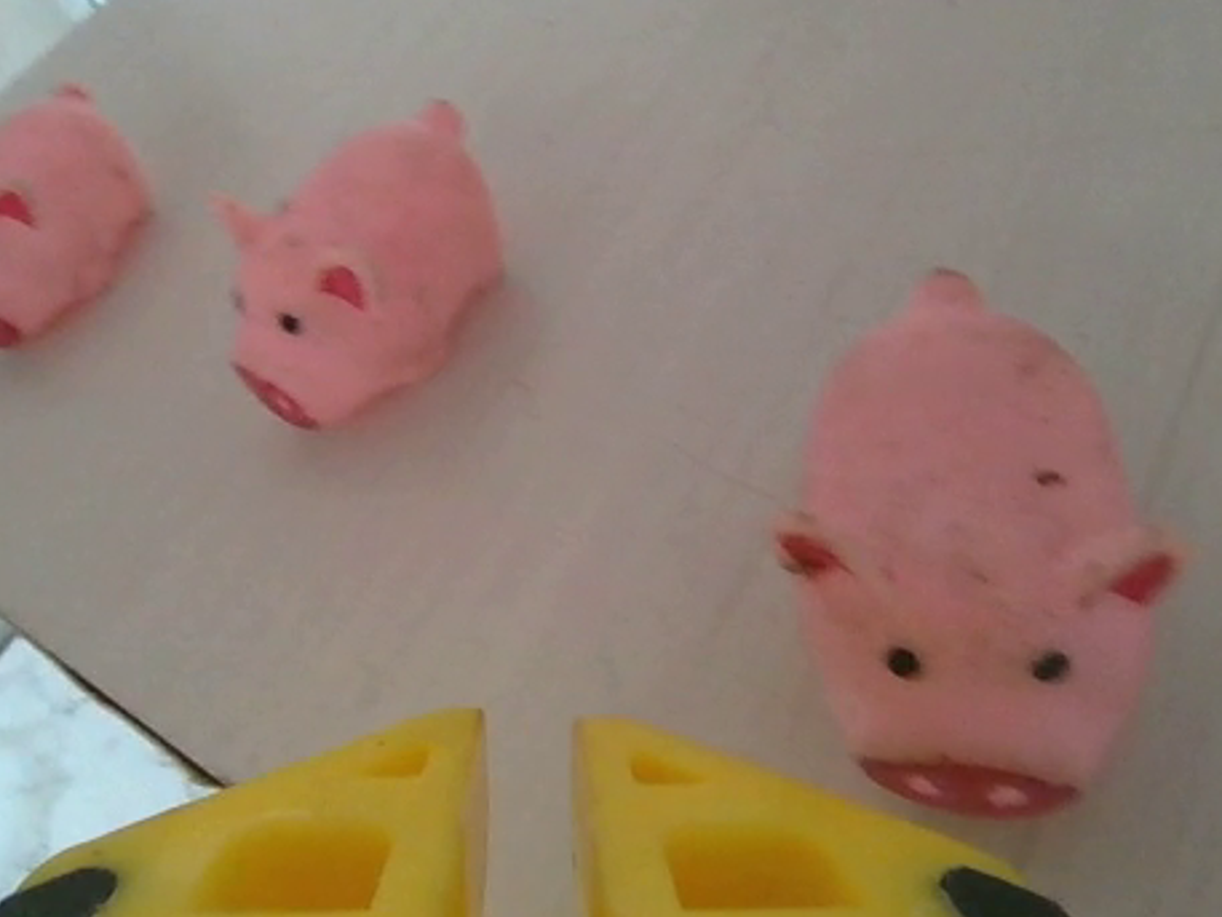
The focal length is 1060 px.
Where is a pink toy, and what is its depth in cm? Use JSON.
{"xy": [980, 565], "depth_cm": 8.8}
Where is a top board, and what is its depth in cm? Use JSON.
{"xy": [758, 97], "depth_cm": 17.2}
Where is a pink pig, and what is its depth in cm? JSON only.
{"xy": [28, 231], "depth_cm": 18.0}
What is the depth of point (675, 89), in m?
0.180
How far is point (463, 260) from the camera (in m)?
0.154
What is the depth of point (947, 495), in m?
0.092
